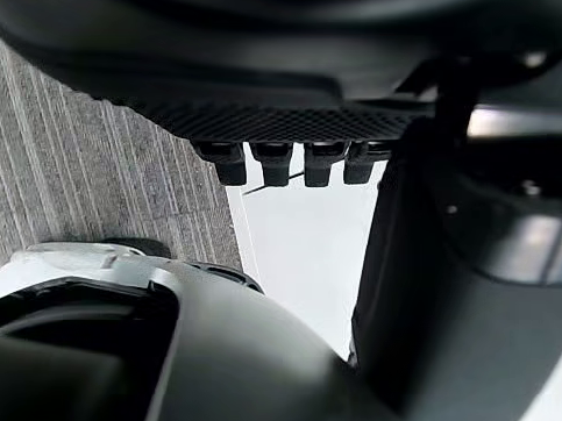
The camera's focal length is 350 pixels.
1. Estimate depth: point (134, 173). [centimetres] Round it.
About 60 cm.
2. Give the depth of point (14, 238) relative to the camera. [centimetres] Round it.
About 54 cm.
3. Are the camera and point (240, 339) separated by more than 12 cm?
No.
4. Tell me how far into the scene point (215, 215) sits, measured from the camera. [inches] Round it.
About 25 in.
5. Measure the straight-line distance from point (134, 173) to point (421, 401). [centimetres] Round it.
About 61 cm.
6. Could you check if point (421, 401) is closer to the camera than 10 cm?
Yes.
